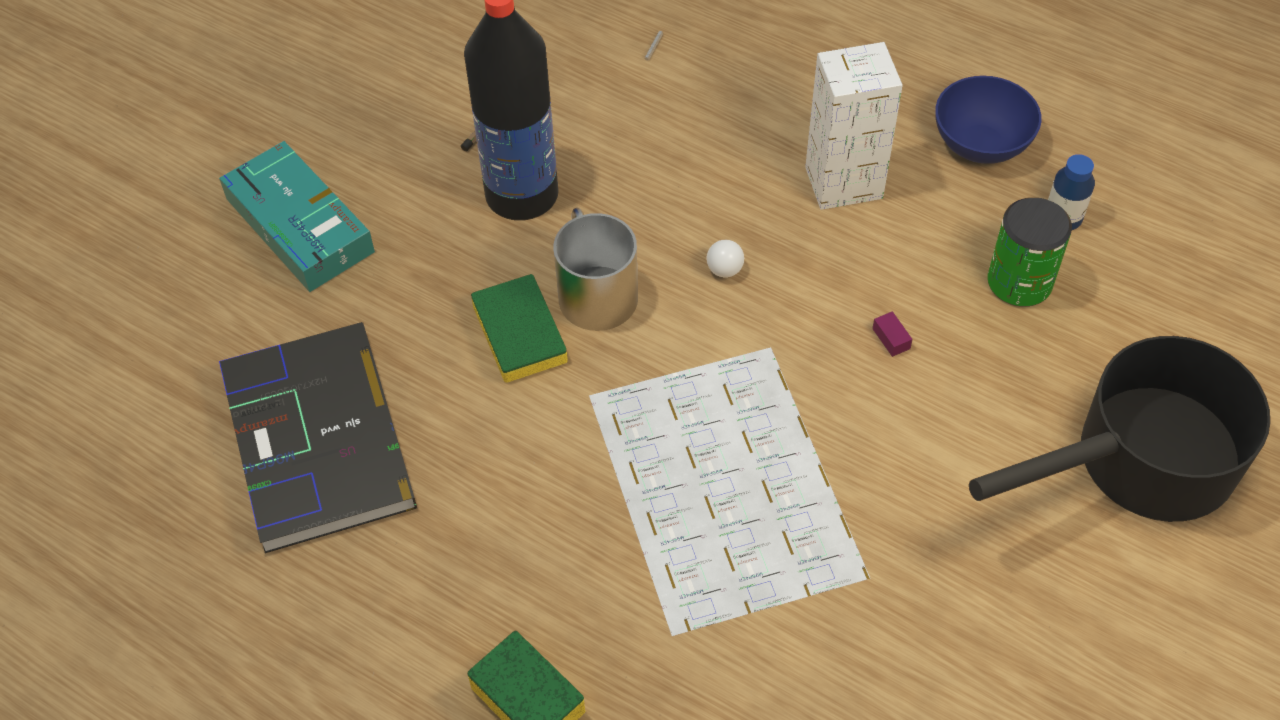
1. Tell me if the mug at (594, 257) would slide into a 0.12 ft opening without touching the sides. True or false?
False
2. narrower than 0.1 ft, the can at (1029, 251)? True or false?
False
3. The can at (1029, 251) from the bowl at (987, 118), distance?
1 ft
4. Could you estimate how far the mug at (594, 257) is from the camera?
6 ft
